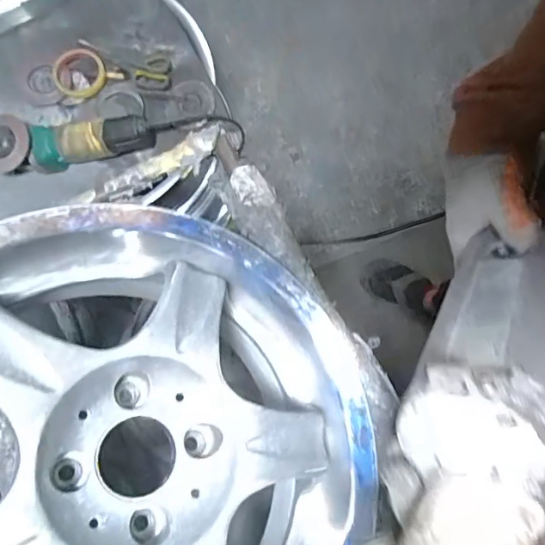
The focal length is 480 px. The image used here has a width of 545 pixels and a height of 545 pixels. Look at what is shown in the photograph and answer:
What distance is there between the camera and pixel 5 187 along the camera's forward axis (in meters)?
0.883

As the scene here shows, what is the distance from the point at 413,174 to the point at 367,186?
0.122 m

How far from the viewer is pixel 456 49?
52.11 inches

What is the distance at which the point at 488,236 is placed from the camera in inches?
14.34

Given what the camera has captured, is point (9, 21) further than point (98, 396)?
Yes

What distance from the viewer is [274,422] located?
0.400 m

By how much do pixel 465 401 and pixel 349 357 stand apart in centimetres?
20.8

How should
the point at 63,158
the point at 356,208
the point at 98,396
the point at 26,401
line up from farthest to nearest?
the point at 356,208
the point at 63,158
the point at 98,396
the point at 26,401

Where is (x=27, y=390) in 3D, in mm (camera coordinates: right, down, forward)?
(-164, 79, 332)

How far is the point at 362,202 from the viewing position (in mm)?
1208

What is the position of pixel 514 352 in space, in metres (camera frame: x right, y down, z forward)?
(0.138, 0.046, 0.270)

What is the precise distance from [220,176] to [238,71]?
2.892ft

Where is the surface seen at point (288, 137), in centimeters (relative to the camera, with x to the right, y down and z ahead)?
(4.3, -35.1, 125.0)

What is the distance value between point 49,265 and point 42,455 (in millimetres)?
163

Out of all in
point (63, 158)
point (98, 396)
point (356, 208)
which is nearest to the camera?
point (98, 396)

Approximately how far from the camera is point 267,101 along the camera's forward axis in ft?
4.125

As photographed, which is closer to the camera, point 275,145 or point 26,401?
point 26,401

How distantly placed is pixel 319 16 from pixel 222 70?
40.0 centimetres

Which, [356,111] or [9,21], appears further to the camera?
[356,111]

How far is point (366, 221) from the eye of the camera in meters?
1.191

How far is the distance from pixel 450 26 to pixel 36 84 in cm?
107.0

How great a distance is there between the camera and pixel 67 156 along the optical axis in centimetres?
79.4

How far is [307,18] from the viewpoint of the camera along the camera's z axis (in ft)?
4.715
